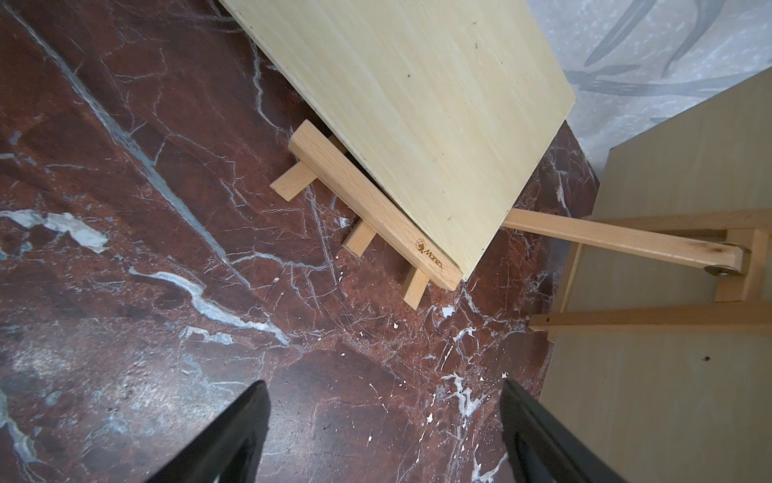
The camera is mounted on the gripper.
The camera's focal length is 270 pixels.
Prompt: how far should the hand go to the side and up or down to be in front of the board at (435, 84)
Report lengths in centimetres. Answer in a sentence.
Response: It needs 5.1cm to the right and 9.6cm up.

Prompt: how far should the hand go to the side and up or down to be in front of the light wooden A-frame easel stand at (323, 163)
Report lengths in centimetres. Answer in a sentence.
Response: It needs 4.7cm to the left and 4.3cm up.

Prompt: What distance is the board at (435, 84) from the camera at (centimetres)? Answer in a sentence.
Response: Its depth is about 26.7cm.

